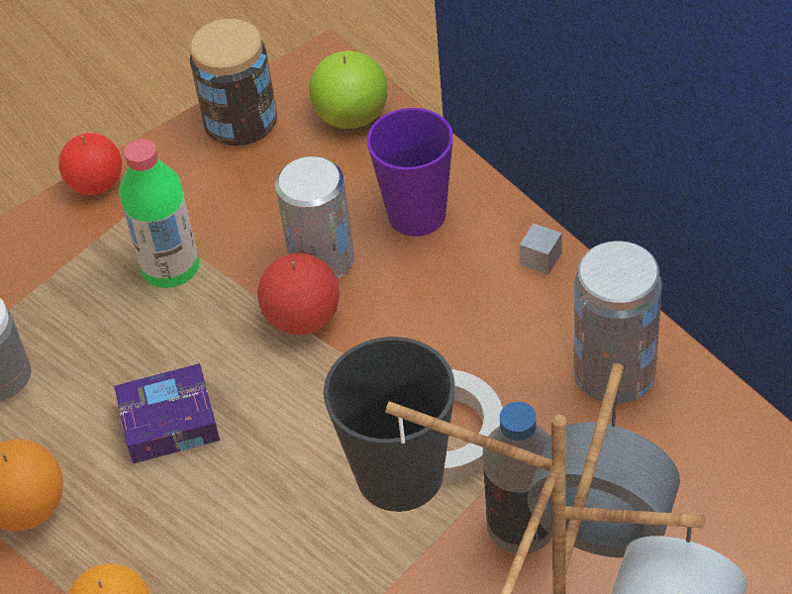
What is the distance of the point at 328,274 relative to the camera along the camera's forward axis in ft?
5.580

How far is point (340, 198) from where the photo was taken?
169.7 centimetres

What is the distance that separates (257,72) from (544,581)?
0.626 meters

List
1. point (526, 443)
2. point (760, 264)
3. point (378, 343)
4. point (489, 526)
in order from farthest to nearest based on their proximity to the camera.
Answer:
point (760, 264) > point (489, 526) > point (526, 443) > point (378, 343)

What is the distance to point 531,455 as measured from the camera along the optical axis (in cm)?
111.3

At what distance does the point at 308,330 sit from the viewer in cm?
170.4

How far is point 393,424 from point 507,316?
487 mm

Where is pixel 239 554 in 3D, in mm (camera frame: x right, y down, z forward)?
(-139, 229, 1579)

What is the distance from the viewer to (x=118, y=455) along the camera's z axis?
165.8 cm

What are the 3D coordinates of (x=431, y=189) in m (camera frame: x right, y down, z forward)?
(0.035, -0.106, 1.746)

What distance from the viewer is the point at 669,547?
112.7cm

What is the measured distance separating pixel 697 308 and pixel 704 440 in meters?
0.389

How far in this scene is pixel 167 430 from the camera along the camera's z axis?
163.5 centimetres

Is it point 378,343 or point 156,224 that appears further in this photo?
point 156,224

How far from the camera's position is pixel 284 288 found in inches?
66.27

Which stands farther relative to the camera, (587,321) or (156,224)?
(156,224)

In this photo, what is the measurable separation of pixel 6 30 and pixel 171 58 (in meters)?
0.345
